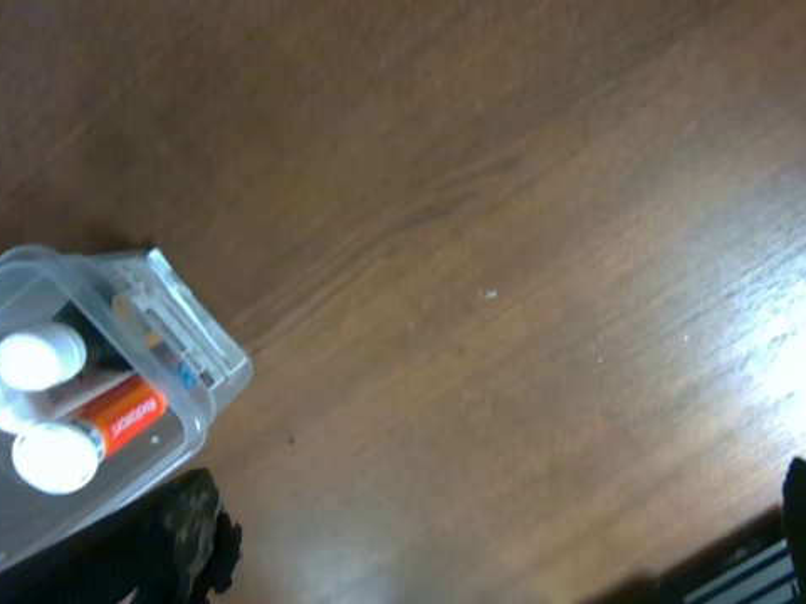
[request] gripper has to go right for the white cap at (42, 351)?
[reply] Nope.
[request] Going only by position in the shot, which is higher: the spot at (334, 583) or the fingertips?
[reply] The fingertips.
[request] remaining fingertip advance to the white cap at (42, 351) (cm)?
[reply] 14.7 cm forward.
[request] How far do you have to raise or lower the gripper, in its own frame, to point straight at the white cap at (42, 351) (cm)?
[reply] 5.6 cm down.
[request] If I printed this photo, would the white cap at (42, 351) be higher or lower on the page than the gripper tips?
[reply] Higher.
